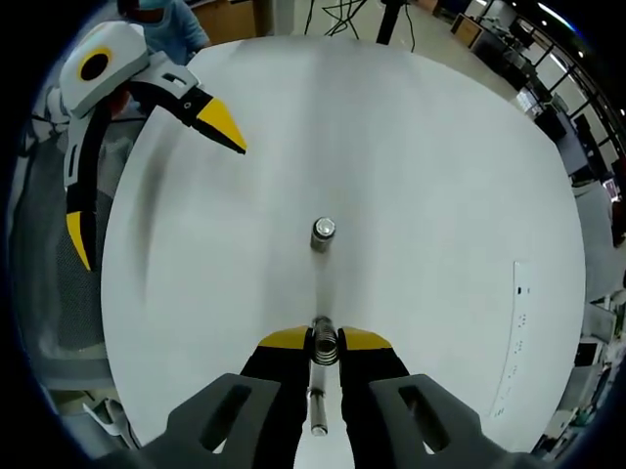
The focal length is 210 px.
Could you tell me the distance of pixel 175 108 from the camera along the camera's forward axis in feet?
0.34

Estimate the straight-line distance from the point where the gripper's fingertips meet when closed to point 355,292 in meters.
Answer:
0.06

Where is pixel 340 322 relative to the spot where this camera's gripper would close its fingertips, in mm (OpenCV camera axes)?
(13, 11, 42)

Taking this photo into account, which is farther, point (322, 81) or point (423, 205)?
point (322, 81)

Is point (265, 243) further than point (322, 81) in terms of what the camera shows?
No

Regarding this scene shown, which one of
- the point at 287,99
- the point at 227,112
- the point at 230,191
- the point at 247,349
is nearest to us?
the point at 227,112

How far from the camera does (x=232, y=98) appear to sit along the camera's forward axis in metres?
0.21

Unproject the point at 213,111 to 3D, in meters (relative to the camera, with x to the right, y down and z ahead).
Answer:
(-0.078, -0.092, 0.115)

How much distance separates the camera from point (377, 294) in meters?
0.17

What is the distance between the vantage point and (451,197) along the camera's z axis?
20.2 cm

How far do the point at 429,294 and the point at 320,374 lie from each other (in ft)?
0.42

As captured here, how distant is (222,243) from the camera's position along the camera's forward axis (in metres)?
0.17

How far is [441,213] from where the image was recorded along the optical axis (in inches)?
7.75

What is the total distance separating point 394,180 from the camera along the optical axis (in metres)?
0.20

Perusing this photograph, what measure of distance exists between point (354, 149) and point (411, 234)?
0.11 metres

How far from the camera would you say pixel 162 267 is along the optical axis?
164 millimetres

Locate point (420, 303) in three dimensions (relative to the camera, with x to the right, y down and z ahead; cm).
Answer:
(9.4, 6.2, 17.5)

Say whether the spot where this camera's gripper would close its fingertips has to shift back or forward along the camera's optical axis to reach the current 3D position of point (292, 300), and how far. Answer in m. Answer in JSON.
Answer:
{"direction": "forward", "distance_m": 0.043}

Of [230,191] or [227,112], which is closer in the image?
[227,112]

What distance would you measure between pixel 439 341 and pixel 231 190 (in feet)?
0.85

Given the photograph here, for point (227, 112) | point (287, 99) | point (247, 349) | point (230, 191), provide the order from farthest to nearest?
point (287, 99) > point (230, 191) > point (247, 349) > point (227, 112)

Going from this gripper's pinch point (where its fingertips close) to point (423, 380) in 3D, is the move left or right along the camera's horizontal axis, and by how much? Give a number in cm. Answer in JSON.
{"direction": "right", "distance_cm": 3.1}

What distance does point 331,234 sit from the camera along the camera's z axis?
0.409 feet

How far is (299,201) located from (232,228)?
67mm

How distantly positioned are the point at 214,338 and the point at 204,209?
0.406ft

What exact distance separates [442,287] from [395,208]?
94 mm

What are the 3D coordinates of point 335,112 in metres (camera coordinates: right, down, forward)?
(0.016, -0.151, 0.215)
